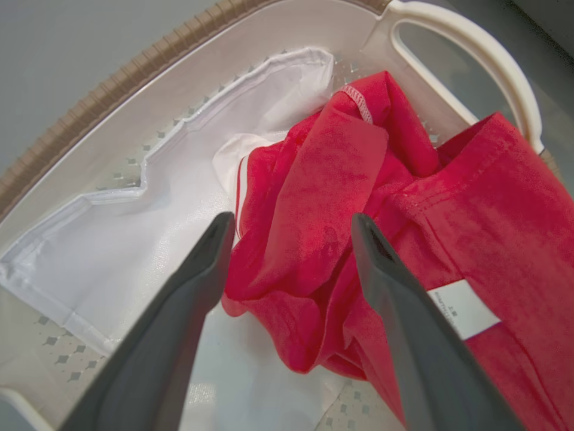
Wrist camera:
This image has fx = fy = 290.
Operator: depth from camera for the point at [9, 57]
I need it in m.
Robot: around 0.291 m
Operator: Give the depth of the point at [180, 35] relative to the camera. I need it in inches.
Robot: around 5.3 in
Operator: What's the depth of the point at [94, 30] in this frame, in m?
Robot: around 0.300 m
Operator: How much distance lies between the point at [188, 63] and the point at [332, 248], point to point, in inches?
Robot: around 5.1 in
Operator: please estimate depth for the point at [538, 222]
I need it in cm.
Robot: around 14.9 cm
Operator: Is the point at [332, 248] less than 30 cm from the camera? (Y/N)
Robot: Y
